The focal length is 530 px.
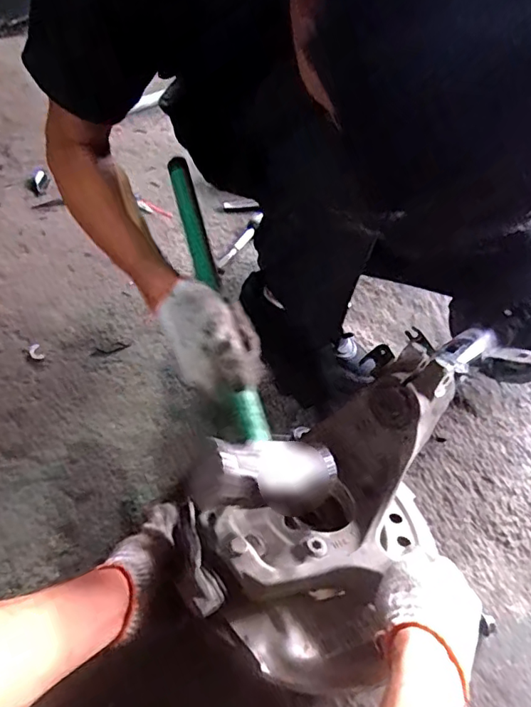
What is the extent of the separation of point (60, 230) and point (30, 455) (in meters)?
0.46

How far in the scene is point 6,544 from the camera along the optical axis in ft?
2.02

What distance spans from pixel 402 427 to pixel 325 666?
233 mm

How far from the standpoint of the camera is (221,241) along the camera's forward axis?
3.182 ft

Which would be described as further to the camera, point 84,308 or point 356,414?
point 84,308

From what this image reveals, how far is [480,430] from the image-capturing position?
76.2 centimetres

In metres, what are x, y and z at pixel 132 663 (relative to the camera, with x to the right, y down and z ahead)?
(-0.130, 0.304, 0.521)

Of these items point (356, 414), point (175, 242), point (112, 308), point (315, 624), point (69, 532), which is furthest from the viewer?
point (175, 242)

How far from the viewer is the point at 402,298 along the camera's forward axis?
0.93m

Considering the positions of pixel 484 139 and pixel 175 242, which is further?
pixel 175 242

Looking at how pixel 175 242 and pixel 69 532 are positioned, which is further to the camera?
pixel 175 242

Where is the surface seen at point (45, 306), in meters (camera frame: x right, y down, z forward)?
(-0.351, -0.076, 0.853)

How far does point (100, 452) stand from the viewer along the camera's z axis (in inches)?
27.73

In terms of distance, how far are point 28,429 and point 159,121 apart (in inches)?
31.81

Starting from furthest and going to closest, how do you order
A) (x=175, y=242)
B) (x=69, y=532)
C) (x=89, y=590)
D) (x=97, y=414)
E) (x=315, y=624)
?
(x=175, y=242) > (x=97, y=414) > (x=69, y=532) > (x=315, y=624) > (x=89, y=590)

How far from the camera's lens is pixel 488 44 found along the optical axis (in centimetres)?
48.8

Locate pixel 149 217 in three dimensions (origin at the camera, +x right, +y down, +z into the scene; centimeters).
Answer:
(-21.7, -25.5, 99.9)

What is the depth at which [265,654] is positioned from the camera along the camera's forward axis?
471mm

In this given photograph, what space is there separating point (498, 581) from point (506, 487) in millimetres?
129

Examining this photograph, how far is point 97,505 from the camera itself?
2.163 feet

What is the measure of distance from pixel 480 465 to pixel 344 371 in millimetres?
224

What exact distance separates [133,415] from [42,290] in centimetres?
29.9

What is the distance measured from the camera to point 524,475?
72.1cm
